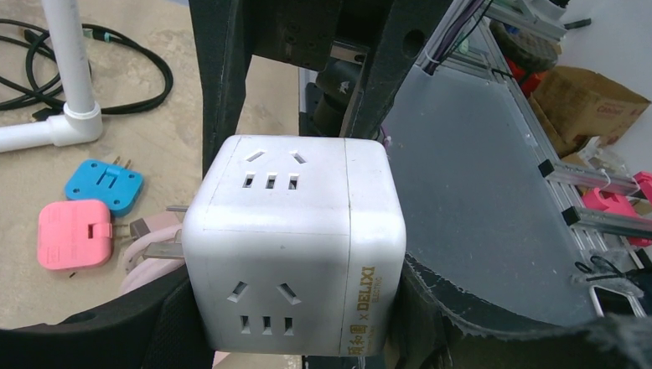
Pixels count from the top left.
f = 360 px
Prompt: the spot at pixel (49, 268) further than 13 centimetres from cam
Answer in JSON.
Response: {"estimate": true}

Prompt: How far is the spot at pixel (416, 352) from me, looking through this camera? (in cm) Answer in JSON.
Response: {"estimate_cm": 9.0}

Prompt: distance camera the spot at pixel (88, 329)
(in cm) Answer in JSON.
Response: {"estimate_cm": 5.8}

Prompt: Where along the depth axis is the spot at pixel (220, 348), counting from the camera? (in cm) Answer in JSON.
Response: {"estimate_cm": 10.9}

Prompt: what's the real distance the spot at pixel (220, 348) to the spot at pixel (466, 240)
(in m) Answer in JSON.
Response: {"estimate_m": 0.500}

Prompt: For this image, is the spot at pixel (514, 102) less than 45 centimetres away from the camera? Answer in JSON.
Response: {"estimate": false}

